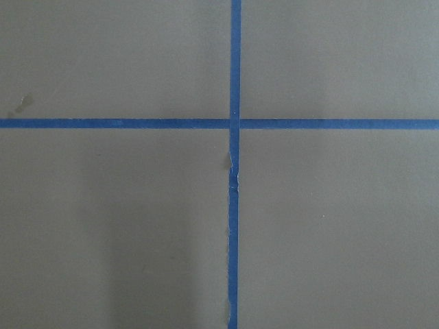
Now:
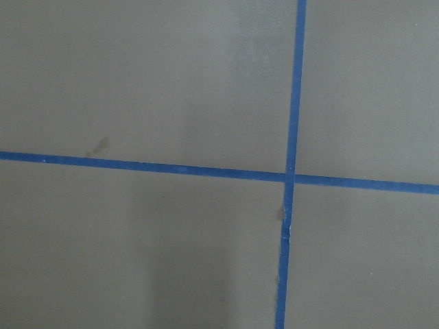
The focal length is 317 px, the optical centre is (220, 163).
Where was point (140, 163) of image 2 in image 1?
[70, 120]
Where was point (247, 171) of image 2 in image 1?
[188, 120]
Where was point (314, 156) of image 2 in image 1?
[259, 98]
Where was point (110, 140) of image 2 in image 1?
[33, 96]
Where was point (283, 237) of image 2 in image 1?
[231, 186]
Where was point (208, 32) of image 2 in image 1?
out of view
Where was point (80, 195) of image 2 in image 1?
[7, 161]
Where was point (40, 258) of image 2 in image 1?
out of view
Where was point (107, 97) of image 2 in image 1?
[25, 48]
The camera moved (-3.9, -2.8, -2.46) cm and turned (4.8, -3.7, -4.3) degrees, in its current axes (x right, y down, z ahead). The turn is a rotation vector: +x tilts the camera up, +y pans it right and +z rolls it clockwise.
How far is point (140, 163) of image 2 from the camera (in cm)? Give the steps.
Match in image 1: (70, 120)
Lens distortion: small
Without the rotation = (70, 120) rotated by (-4.8, 3.7, 4.3) degrees = (98, 138)
Parallax in x = 98 - 140 = -42 px
Pixels from centre = 98 - 220 = -122 px
Depth = (focal length × move right - pixels from centre × move ahead) / parallax = (317 × (-3.9) - (-122) × (-2.46)) / (-42) = (-1236.3 - 300.12) / (-42) = -1536.42 / (-42) = 36.6 cm
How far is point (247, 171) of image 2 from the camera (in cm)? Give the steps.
Match in image 1: (188, 120)
Lens distortion: small
Without the rotation = (188, 120) rotated by (-4.8, 3.7, 4.3) degrees = (211, 145)
Parallax in x = 211 - 247 = -36 px
Pixels from centre = 211 - 220 = -9 px
Depth = (focal length × move right - pixels from centre × move ahead) / parallax = (317 × (-3.9) - (-9) × (-2.46)) / (-36) = (-1236.3 - 22.14) / (-36) = -1258.44 / (-36) = 35.0 cm
